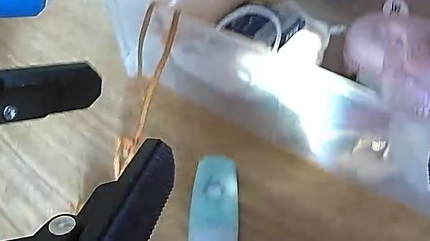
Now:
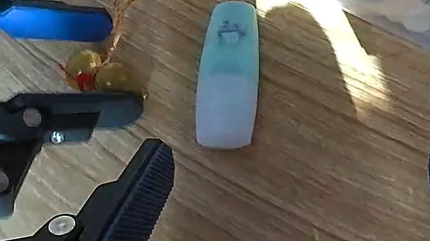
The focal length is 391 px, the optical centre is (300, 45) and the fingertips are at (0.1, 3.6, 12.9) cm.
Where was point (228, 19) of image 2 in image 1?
[212, 175]
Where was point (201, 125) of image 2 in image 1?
out of view
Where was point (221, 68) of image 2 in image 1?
[207, 219]
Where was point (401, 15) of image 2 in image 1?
[357, 168]
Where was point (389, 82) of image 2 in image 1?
[346, 225]
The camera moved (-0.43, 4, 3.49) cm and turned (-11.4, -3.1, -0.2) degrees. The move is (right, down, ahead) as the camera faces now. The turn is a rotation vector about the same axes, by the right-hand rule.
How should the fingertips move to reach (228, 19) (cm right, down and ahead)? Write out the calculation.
Same point in image 1: (212, 175)
Lens distortion: too large to triangulate
Estimated depth ≈ 17.3 cm
Right of the camera = (x − centre x) × depth / focal length = (228 − 300) × 17.3 / 391 = -3.2 cm
Down from the camera = (y − centre y) × depth / focal length = (19 − 45) × 17.3 / 391 = -1.2 cm
From the fingertips = (right, down, depth) − fingertips = (-3.2, -1.2, 17.3) − (0.1, 3.6, 12.9) = (-3.3, -4.8, 4.4) cm
Between the fingers? no
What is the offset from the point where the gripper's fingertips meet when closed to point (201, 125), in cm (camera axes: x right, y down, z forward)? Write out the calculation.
Same point in image 1: out of view, so can't triangulate
Estimated depth ≈ 14.1 cm
Right of the camera ≈ -3.7 cm
Down from the camera ≈ 3.0 cm
From the fingertips = (right, down, depth) − fingertips = (-3.7, 3.0, 14.1) − (0.1, 3.6, 12.9) = (-3.8, -0.6, 1.2) cm
Between the fingers? maybe
